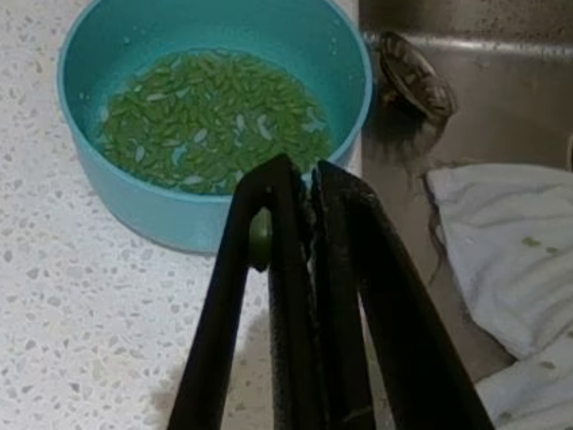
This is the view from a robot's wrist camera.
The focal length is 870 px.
Operator: Who's closer to the camera, the surface at x=552, y=70 or the teal bowl seen at x=212, y=93?
Robot: the teal bowl seen at x=212, y=93
Operator: In three-dimensional space, how far apart are the surface at x=552, y=70 and the teal bowl seen at x=212, y=93 (inches)? A rough figure will do.
Robot: 15 inches
Operator: Give me the range from the camera to the surface at x=194, y=263. Answer in inches. A rough figure will do.
Robot: 12 inches
Operator: Which lies at the greater depth: the surface at x=41, y=173 or the surface at x=80, y=429?
Robot: the surface at x=41, y=173
Operator: the surface at x=546, y=298 further from lens than the surface at x=69, y=186
Robot: yes
Operator: How far does the camera sit from the surface at x=560, y=365 (inches)? A rough figure will do.
Robot: 19 inches
Operator: I'd like to know the distance between the surface at x=41, y=173 and the surface at x=560, y=365. Answer in inches. A rough figure will do.
Robot: 12 inches
